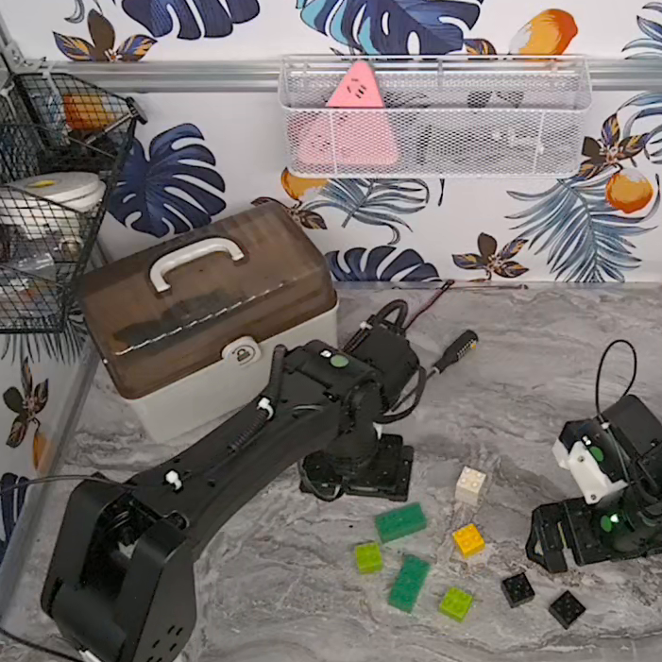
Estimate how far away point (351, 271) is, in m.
1.257
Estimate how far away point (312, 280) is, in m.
0.981
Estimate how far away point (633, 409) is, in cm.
62.4
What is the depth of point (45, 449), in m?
1.080
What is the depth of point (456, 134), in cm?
97.1
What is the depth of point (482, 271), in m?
1.256
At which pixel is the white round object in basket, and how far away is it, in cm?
(40, 202), 80.7 cm
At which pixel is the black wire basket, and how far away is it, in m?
(0, 215), 0.820 m
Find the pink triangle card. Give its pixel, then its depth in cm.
(353, 132), 88.8 cm
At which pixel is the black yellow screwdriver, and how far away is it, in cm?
(468, 340), 113.0 cm
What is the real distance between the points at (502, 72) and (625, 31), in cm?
16.6
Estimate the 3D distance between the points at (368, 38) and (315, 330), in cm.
39.7
